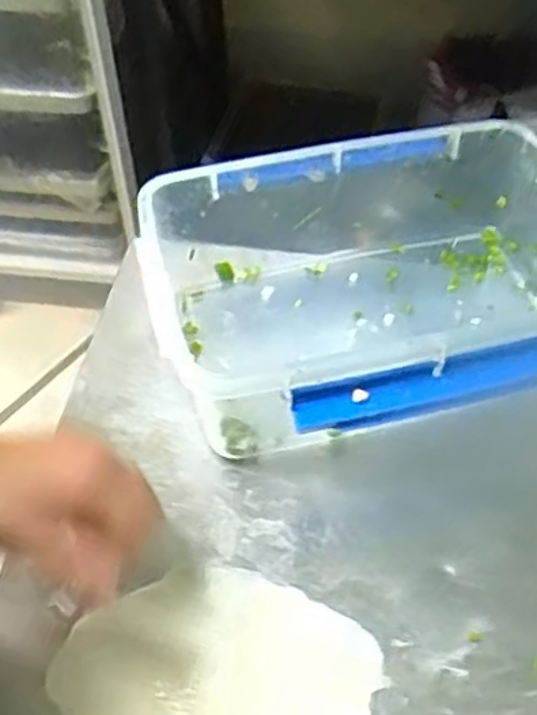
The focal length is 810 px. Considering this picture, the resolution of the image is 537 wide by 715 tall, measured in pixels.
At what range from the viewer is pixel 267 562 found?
482 millimetres

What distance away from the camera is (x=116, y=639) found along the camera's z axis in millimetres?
455

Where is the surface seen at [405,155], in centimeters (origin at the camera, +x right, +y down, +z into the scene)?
(10.5, -15.5, 61.3)

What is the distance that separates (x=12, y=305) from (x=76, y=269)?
20.5cm

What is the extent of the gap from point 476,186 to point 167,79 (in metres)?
1.06

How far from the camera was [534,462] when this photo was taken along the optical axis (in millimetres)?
548

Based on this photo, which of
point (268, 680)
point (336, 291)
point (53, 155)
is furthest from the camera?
point (53, 155)

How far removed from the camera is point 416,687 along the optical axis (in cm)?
43.4

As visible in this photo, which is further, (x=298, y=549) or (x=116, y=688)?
(x=298, y=549)

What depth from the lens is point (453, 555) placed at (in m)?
0.48

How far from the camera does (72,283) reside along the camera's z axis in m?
1.69

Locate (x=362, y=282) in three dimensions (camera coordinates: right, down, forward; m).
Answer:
(0.074, -0.059, 0.629)

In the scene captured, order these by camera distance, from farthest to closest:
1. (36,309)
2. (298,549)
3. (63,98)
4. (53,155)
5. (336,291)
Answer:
(36,309), (53,155), (63,98), (336,291), (298,549)

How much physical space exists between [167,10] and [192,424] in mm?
1147

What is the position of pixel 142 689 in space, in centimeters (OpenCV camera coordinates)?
(-6.8, 17.8, 43.8)

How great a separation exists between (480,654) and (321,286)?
0.979 ft

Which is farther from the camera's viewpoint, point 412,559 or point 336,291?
point 336,291

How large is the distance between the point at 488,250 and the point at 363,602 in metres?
0.31

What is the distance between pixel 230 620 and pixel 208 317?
23.3cm

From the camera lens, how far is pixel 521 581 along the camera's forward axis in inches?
18.64

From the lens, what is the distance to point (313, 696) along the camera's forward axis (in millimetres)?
431

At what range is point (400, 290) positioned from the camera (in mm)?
626

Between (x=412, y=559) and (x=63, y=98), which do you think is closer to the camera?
(x=412, y=559)
